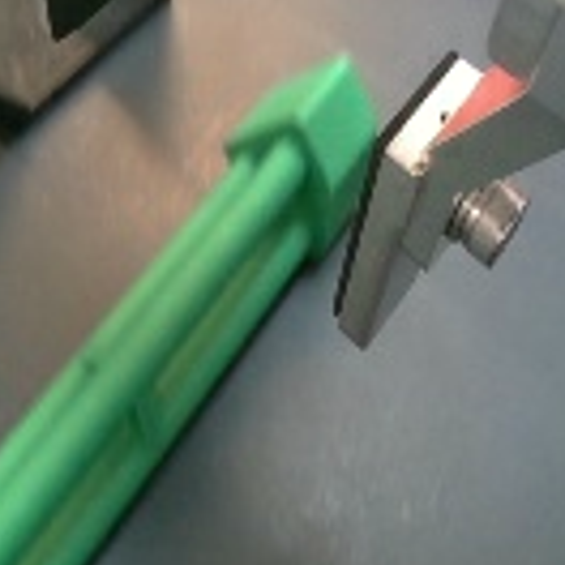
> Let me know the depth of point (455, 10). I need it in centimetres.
Estimated at 28.6 cm.
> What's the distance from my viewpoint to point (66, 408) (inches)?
About 6.2 in from the camera.
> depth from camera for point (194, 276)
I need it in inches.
It's roughly 6.9 in from the lens.
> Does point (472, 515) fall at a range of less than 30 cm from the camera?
Yes
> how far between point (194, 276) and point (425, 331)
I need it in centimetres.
Somewhere around 7.8 cm.
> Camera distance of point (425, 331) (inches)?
8.4 in or so.
